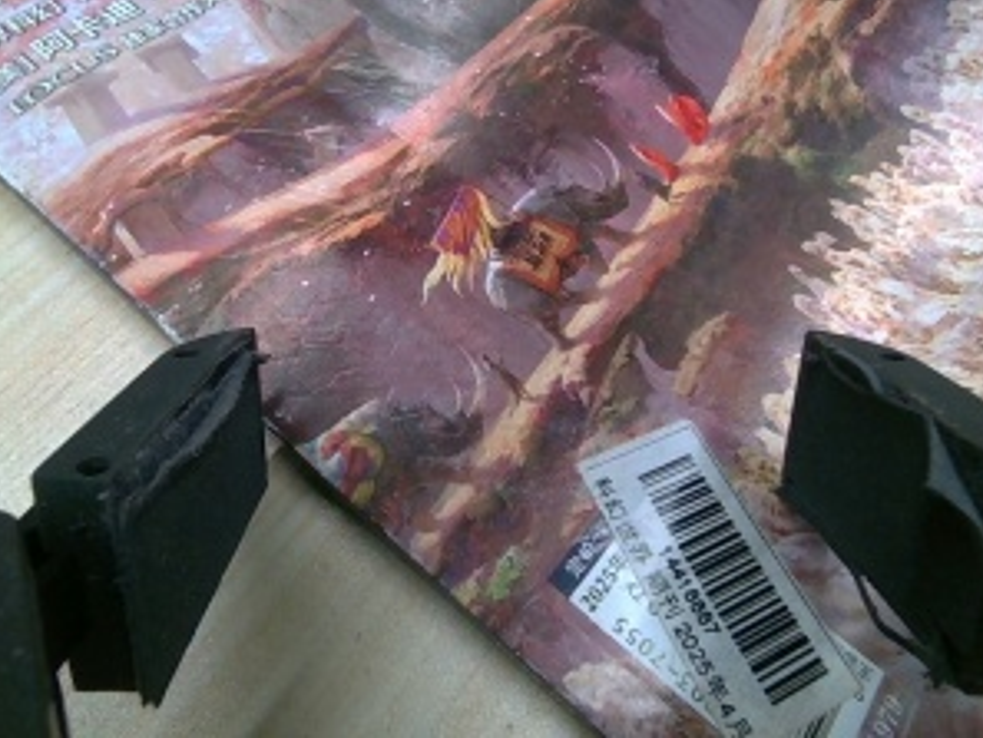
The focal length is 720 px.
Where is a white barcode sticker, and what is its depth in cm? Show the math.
Pixel: (746, 633)
Endpoints: (660, 614), (769, 551)
Size in the image = sqrt((769 - 660)^2 + (614 - 551)^2) = 126 px
Real size ≈ 1.8 cm
Distance from the camera = focal length * real size / size in the image = 720 * 1.8 / 126 = 10.3 cm
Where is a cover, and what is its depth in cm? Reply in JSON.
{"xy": [541, 167], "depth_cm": 12.9}
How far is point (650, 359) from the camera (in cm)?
11.2
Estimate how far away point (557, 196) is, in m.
0.126
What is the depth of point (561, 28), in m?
0.144
